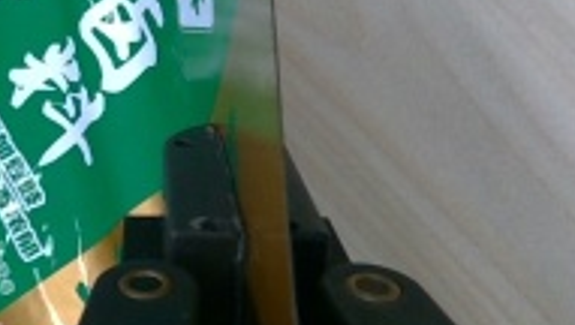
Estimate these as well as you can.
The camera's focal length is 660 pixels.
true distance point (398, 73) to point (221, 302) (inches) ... 5
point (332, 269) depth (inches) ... 3
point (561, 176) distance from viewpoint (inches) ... 7
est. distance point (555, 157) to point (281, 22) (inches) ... 3
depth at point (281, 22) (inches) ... 8
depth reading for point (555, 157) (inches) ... 7
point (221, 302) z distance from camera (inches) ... 3
